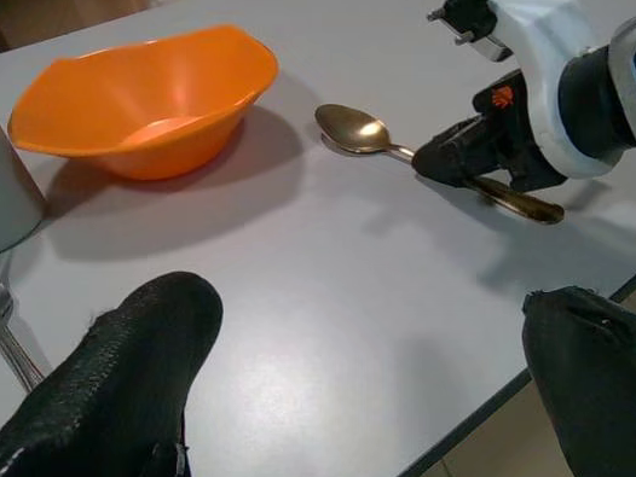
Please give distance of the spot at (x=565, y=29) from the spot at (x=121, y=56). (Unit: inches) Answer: Approximately 12.8 inches.
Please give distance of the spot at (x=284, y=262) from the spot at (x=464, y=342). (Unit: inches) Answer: Approximately 4.2 inches.
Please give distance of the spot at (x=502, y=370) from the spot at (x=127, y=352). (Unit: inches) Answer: Approximately 7.1 inches.
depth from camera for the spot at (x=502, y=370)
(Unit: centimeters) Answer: Depth: 20.7 centimeters.
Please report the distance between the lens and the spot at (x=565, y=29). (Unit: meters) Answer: It's 0.203 meters away.
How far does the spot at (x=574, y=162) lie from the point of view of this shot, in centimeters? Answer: Approximately 20.7 centimeters.
